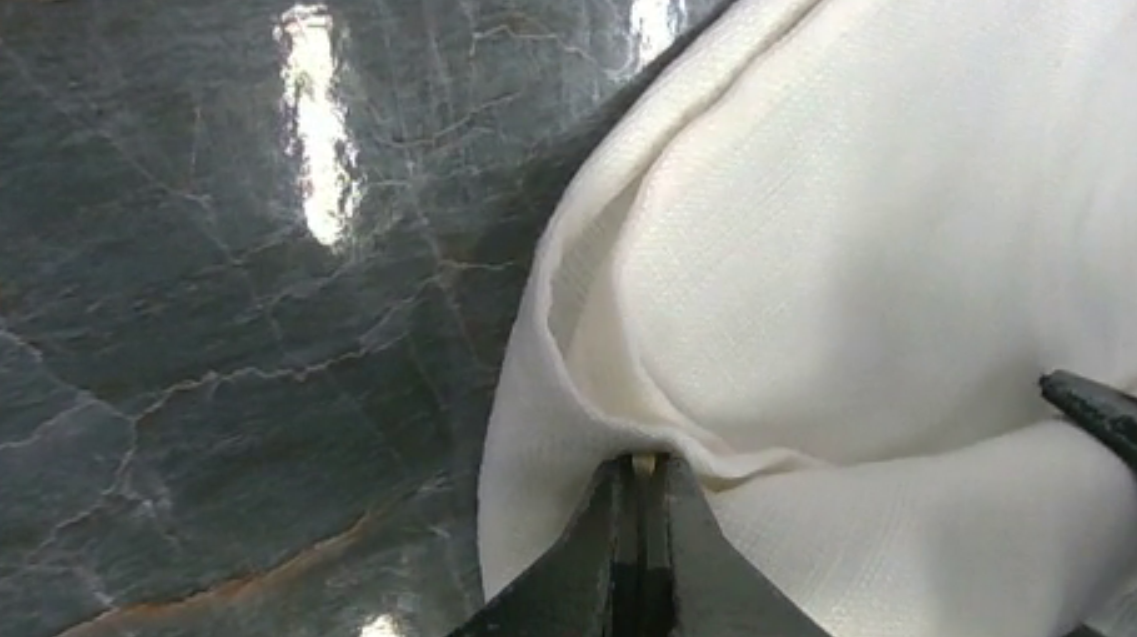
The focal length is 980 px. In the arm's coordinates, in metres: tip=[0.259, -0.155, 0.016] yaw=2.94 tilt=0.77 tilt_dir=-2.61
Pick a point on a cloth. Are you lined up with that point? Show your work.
Cloth: pixel (938, 171)
Going straight down, the gripper lands at: (606, 457)
Error right in the image ≈ 0.073 m
Error up in the image ≈ 0.037 m
Image right, in the arm's axes = (cos(yaw), sin(yaw)) = (cos(2.94), sin(2.94)) = (-0.980, 0.200)
Image up, in the arm's axes = (-sin(yaw), cos(yaw)) = (-0.200, -0.980)
Move = error right · image right + error up · image up = 0.073 · (-0.980, 0.200) + 0.037 · (-0.200, -0.980) = (-0.079, -0.022) m
Goal = tip + move = (0.259, -0.155) + (-0.079, -0.022) = (0.180, -0.177) m
Length of the move = √((-0.079)² + (-0.022)²) = 0.082 m
Lined up (within 0.02 m)? 0.082 ≥ 0.02, so no
